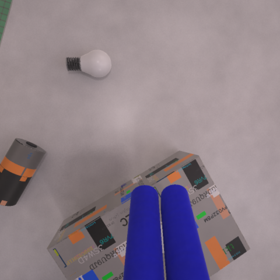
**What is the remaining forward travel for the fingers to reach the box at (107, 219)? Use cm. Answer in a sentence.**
Moving straight along its axis, the tool tip reaches the level of the box at (107, 219) after 4.1 centimeters.

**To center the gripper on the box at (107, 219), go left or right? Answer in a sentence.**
The lateral correction needed for the box at (107, 219) is to the left.

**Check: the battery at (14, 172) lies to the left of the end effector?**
Yes.

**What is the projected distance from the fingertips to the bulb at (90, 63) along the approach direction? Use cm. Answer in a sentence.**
The forward offset of the bulb at (90, 63) from the gripper's fingertips along the approach axis is 11.9 centimeters.

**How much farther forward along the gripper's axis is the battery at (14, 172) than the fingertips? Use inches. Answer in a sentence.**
Measured along the approach axis, the fingertips are short of the battery at (14, 172) by 2.9 inches.

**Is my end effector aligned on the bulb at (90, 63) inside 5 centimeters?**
No.

